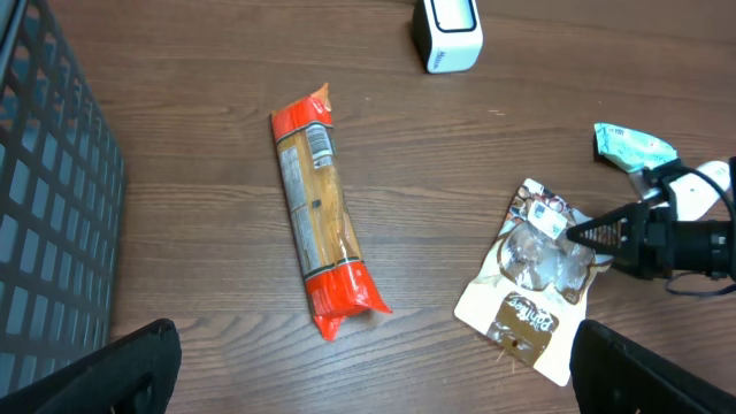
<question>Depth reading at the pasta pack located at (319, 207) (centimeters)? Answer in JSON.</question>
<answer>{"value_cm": 43.0}</answer>
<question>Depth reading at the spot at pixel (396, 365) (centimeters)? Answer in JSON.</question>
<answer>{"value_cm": 41.8}</answer>
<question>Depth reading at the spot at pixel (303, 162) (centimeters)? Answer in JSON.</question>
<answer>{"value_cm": 45.1}</answer>
